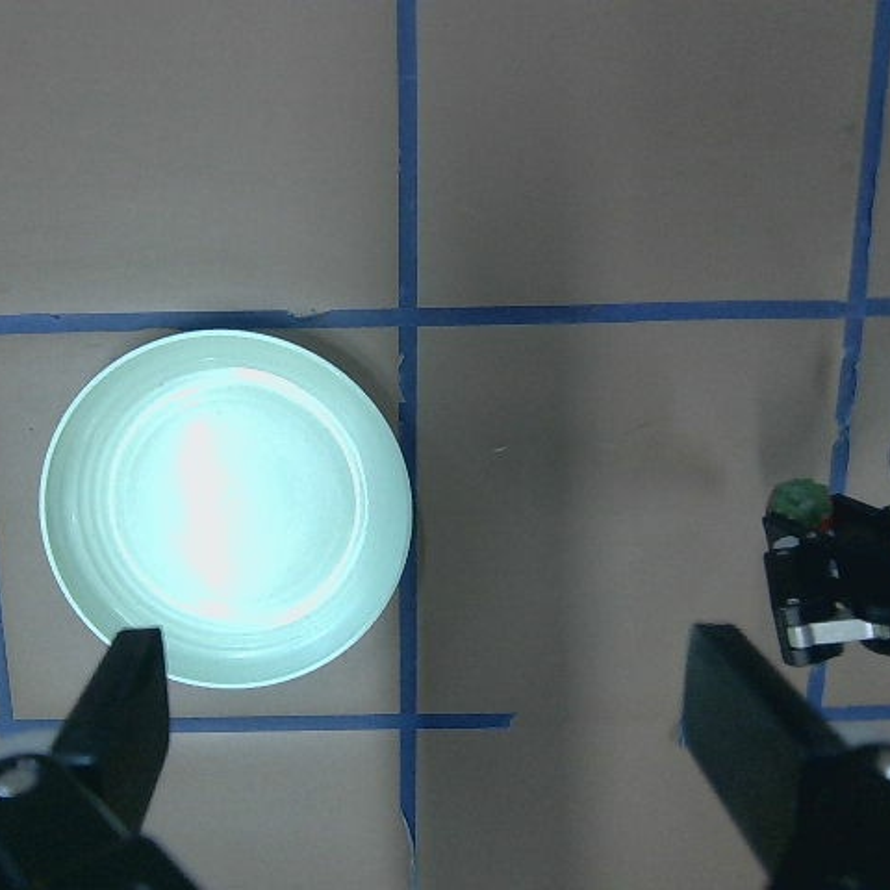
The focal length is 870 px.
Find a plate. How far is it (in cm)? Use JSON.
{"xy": [225, 505], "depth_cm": 48.0}
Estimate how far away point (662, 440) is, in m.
0.48
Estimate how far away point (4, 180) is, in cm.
45.0
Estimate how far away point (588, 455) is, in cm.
48.1
